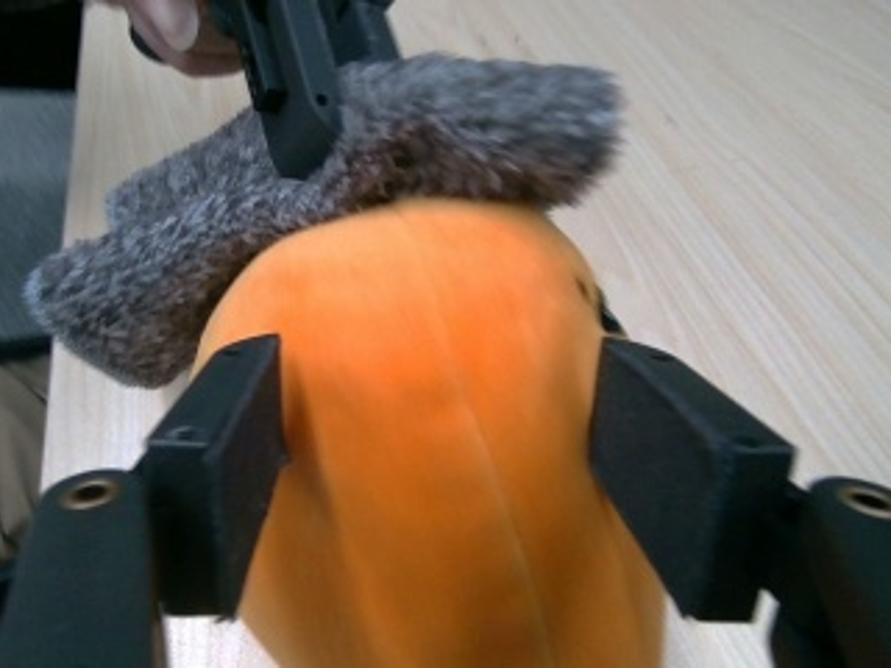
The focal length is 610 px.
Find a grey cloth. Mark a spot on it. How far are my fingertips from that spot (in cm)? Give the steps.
Where the fingertips would meet: pixel (426, 369), depth ≈ 11.2 cm
Grey cloth: pixel (463, 129), depth ≈ 11.9 cm
Forward = object depth - fingertip depth = 11.9 - 11.2 = 0.7 cm
Right of the fingertips ≈ 0.8 cm
Down from the fingertips ≈ -4.7 cm
Distance = sqrt(forward^2 + right^2 + down^2) = sqrt(0.7^2 + 0.8^2 + (-4.7)^2) = 4.8 cm
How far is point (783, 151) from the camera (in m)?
0.35
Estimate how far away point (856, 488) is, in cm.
6.5
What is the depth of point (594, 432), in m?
0.10
